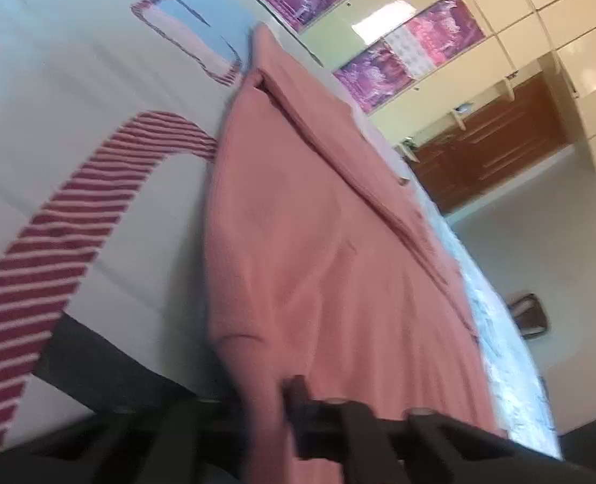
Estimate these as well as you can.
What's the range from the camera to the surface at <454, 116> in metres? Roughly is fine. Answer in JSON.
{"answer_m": 2.9}

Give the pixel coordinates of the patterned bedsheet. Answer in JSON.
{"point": [13, 100]}

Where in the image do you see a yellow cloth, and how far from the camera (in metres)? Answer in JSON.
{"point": null, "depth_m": null}

